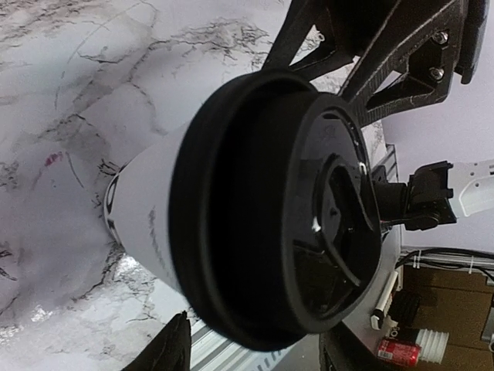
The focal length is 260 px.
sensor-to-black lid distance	0.048 m
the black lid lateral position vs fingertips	right: 0.003 m
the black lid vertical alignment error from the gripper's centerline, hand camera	up: 0.060 m
